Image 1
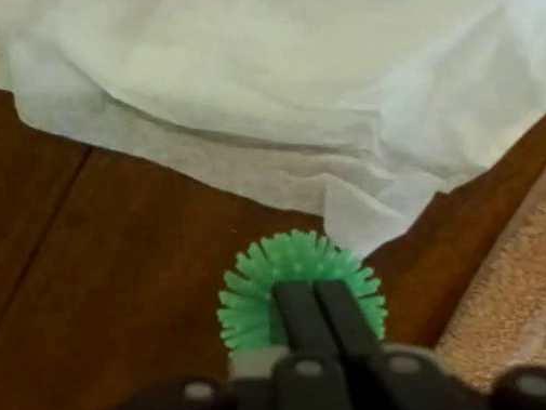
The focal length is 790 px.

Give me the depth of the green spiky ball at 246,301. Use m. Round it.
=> 0.18 meters or so.
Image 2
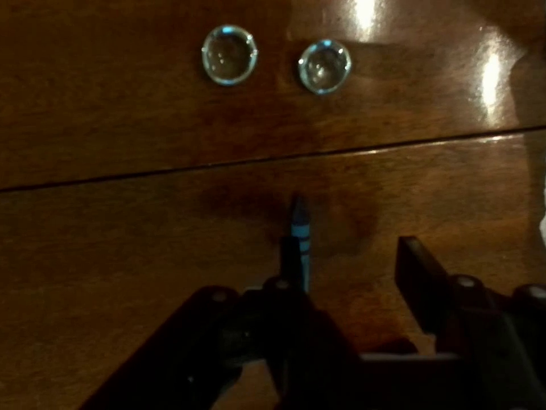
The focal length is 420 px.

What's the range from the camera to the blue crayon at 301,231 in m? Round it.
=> Roughly 0.17 meters.
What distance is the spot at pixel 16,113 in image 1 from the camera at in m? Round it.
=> Around 0.28 meters.
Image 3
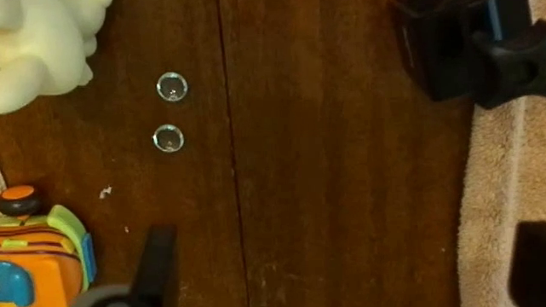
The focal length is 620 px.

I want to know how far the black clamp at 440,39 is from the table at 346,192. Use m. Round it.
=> About 0.14 meters, straight-line.
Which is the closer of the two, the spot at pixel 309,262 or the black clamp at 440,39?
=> The black clamp at 440,39 sits closer.
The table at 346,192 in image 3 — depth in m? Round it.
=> Roughly 0.43 meters from the viewpoint.
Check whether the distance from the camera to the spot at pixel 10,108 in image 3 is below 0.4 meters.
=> Yes.
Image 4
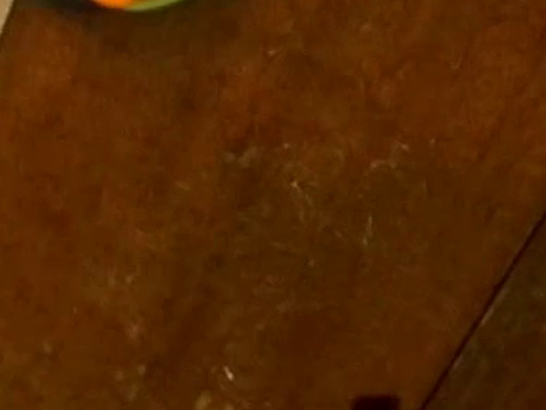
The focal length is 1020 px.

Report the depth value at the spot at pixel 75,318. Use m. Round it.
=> Roughly 0.36 meters.
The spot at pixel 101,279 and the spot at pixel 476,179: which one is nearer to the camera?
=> That's the spot at pixel 476,179.
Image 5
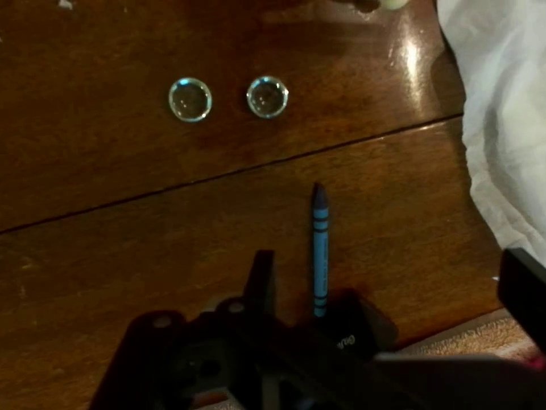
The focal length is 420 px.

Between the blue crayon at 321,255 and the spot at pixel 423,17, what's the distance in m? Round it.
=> About 0.13 meters, straight-line.
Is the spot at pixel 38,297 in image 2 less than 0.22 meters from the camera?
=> Yes.
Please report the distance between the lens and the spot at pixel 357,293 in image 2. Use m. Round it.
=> Around 0.19 meters.
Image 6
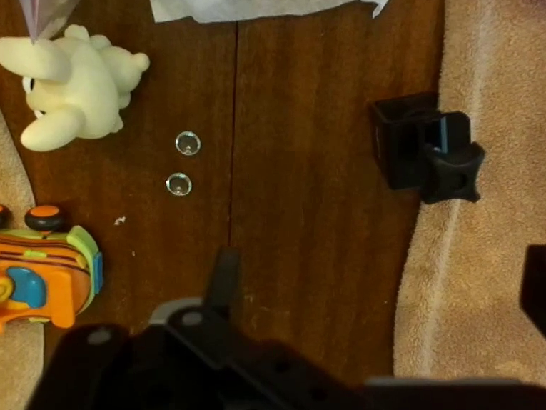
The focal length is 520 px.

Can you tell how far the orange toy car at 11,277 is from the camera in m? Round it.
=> The depth is 0.40 meters.
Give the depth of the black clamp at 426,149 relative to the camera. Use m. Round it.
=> About 0.33 meters.
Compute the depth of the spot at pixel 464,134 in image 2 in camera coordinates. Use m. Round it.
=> Around 0.17 meters.
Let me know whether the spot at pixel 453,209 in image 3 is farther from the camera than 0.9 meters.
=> No.
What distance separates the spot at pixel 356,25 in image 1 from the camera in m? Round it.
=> Its depth is about 0.25 meters.
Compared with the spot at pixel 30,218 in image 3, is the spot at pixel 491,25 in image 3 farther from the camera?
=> No.
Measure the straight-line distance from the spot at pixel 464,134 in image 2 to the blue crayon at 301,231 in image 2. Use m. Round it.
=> Somewhere around 0.08 meters.
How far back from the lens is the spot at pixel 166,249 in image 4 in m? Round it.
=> Around 0.33 meters.
